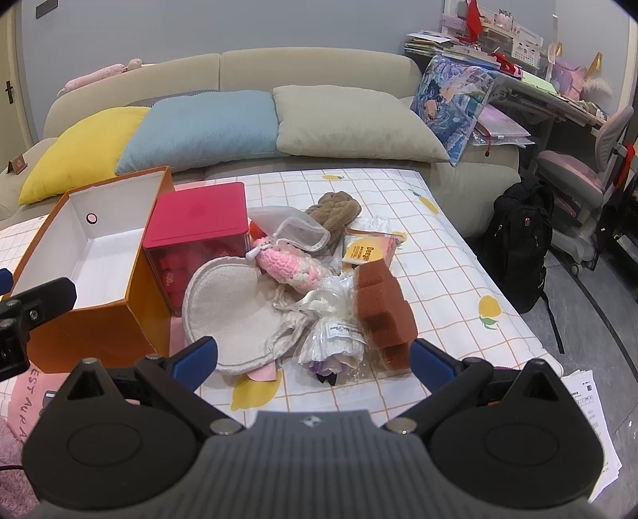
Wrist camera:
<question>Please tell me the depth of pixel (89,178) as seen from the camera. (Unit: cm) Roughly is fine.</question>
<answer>57</answer>
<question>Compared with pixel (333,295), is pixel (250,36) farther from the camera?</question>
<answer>yep</answer>
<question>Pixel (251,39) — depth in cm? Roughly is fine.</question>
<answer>109</answer>
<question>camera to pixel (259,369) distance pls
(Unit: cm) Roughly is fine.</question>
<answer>30</answer>
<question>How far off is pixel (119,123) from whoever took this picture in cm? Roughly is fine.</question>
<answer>68</answer>
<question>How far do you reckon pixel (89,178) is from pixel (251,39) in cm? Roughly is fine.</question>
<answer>106</answer>
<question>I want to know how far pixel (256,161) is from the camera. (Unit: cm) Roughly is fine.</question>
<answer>69</answer>
